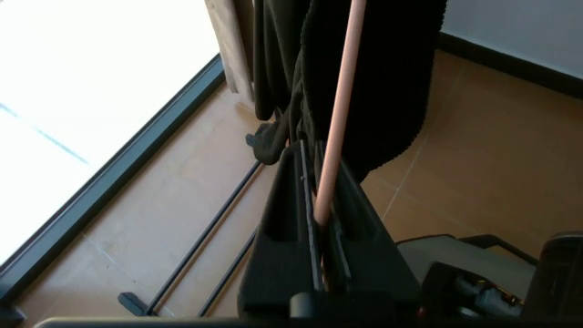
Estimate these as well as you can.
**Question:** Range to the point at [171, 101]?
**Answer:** Depth: 140.5 cm.

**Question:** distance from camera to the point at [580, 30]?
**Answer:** Roughly 108.5 cm from the viewpoint.

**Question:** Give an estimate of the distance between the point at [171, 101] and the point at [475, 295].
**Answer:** It comes to 139.4 cm.

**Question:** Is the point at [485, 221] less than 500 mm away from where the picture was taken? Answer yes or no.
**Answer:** No

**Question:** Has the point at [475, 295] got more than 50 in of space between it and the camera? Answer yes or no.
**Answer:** No

